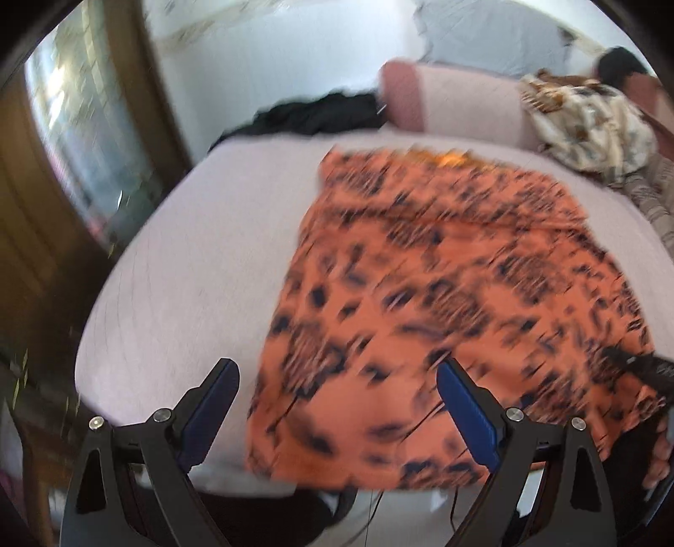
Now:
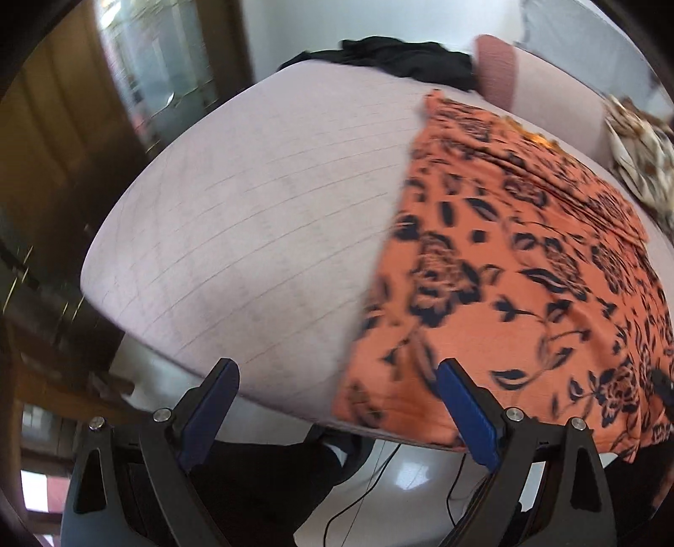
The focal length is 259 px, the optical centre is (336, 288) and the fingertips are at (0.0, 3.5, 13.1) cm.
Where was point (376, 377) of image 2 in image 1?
[264, 443]
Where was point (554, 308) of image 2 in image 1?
[437, 356]
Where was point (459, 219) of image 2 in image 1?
[330, 298]
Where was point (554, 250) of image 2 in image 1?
[440, 294]
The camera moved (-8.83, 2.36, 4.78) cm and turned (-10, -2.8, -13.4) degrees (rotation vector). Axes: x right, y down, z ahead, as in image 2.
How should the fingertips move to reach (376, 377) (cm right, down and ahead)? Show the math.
In image 1: (264, 443)
Lens distortion: too large to triangulate
Estimated depth ≈ 13.3 cm
Right of the camera ≈ 2.1 cm
Down from the camera ≈ 4.8 cm
From the fingertips = (right, down, depth) - fingertips = (2.1, 4.8, 13.3) - (0.0, 3.5, 13.1) = (2.1, 1.3, 0.2) cm
Between the fingers? maybe
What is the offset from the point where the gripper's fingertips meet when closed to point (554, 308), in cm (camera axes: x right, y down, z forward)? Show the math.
In image 1: (437, 356)
Lens distortion: too large to triangulate
Estimated depth ≈ 14.3 cm
Right of the camera ≈ 16.4 cm
Down from the camera ≈ 1.5 cm
From the fingertips = (right, down, depth) - fingertips = (16.4, 1.5, 14.3) - (0.0, 3.5, 13.1) = (16.4, -2.0, 1.2) cm
Between the fingers? no
